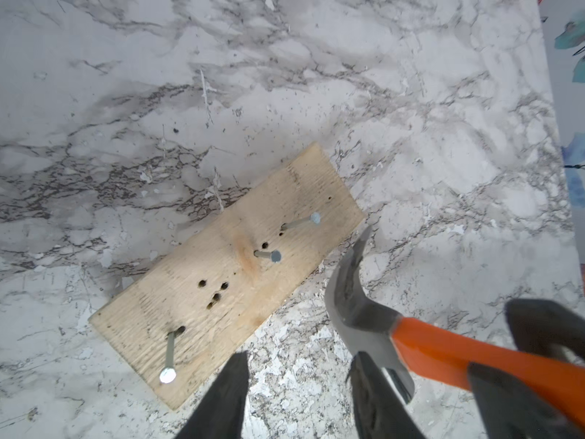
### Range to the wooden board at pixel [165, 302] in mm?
165 millimeters.

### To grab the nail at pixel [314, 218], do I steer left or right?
Right.

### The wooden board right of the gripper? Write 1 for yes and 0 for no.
0

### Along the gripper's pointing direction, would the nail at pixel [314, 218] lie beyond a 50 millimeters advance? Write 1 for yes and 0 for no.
1

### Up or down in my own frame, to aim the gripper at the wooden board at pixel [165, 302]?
Down.

